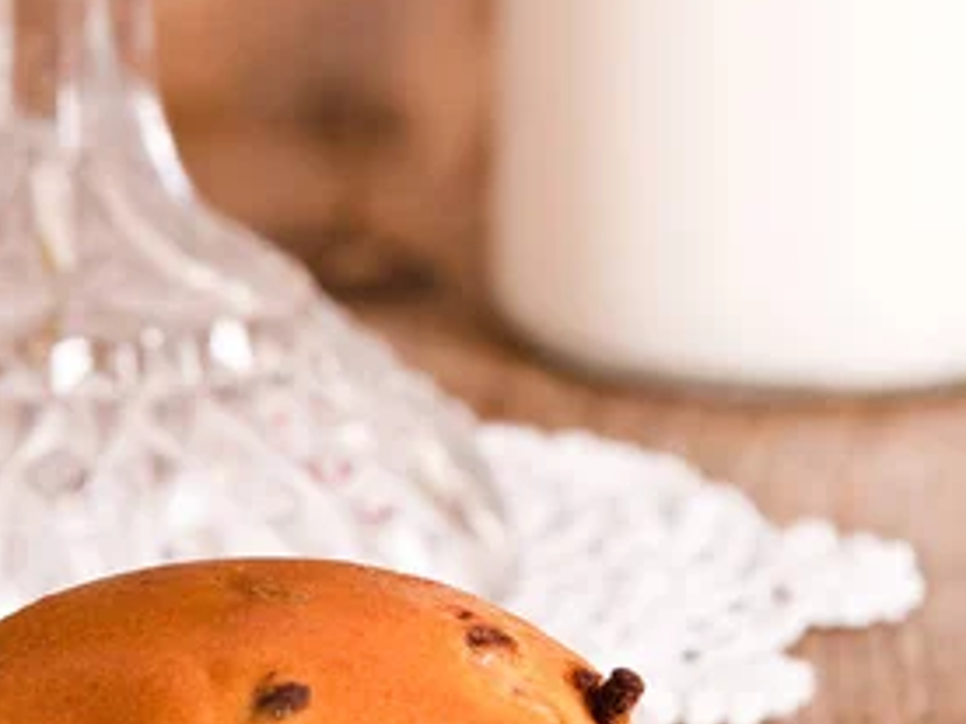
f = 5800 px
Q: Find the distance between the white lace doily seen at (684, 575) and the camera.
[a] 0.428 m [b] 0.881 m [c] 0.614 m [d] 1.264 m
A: b
